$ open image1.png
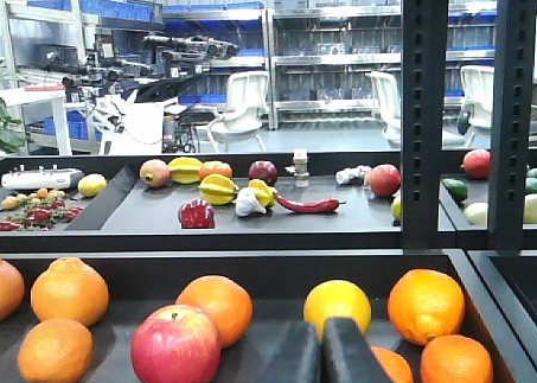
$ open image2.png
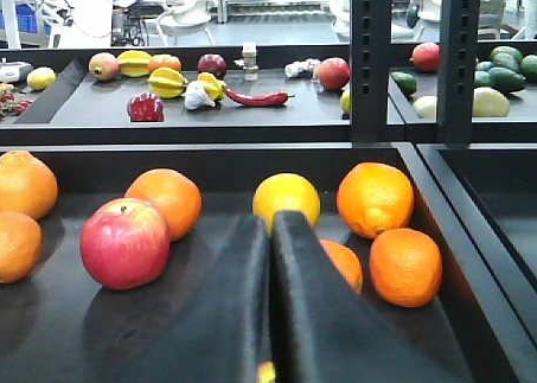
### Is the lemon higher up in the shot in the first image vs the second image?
No

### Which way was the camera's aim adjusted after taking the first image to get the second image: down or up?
Down

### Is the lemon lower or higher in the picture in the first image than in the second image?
Lower

